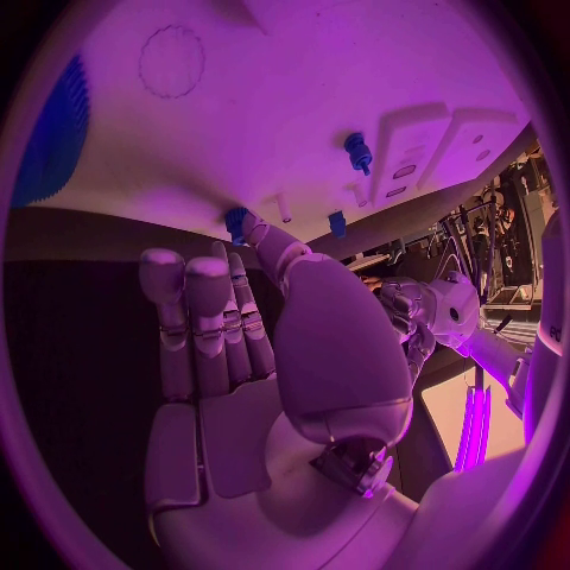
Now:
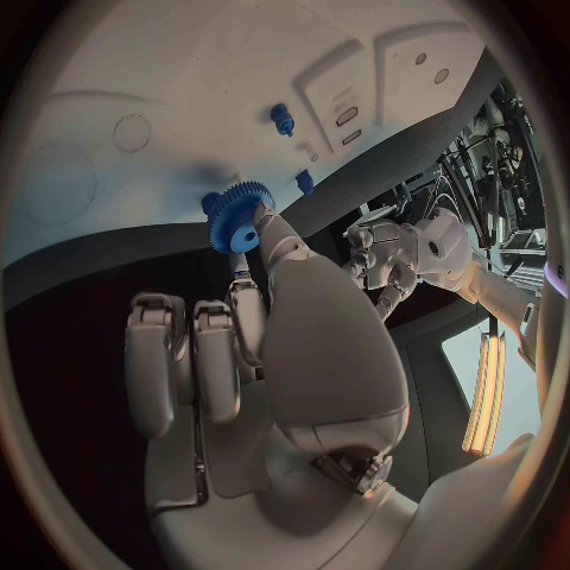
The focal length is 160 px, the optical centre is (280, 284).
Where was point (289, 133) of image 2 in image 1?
[365, 170]
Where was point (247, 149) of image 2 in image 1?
[304, 169]
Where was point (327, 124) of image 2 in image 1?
[387, 173]
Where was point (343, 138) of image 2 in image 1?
[389, 190]
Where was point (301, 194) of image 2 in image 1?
[326, 233]
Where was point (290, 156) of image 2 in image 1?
[336, 193]
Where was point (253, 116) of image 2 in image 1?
[330, 137]
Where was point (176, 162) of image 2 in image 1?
[218, 148]
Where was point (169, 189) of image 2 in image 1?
[194, 184]
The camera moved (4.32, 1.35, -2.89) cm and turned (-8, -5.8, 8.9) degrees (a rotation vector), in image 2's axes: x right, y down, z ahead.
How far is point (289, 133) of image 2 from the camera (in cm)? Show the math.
Match in image 1: (365, 170)
Lens distortion: too large to triangulate
Depth: about 9.5 cm
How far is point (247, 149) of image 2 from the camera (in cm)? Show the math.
Match in image 1: (304, 169)
Lens distortion: too large to triangulate
Depth: about 11.7 cm
